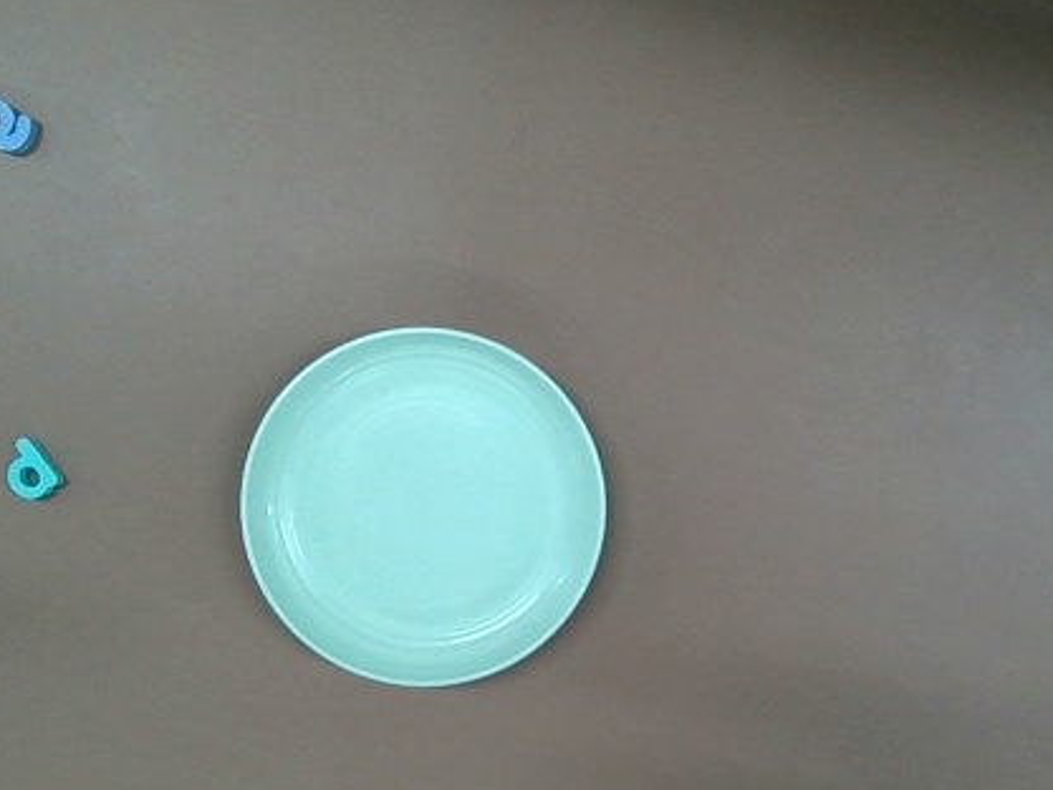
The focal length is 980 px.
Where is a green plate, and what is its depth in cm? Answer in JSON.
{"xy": [422, 485], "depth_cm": 55.3}
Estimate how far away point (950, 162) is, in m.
0.557
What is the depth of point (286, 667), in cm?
56.6
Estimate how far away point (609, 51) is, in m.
0.543
